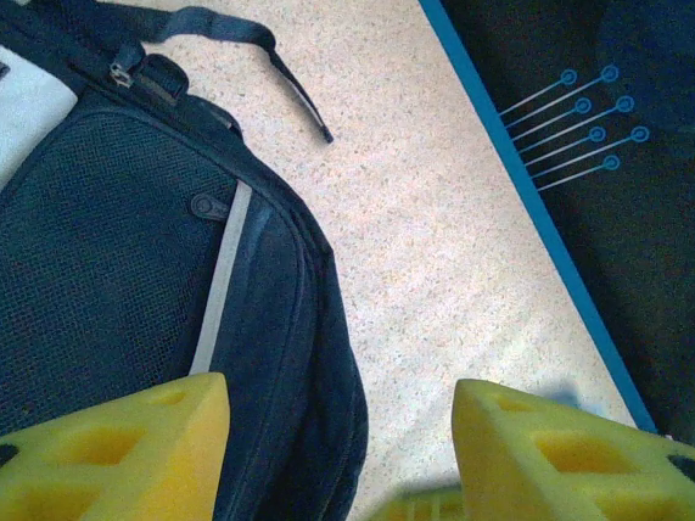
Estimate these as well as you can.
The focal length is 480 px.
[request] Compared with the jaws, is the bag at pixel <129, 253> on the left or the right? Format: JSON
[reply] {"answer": "left"}
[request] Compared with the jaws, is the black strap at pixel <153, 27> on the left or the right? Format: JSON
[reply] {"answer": "left"}
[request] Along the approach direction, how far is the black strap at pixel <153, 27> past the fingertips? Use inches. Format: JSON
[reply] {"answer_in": 12.2}
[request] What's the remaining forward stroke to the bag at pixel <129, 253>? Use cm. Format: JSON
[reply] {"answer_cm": 13.2}
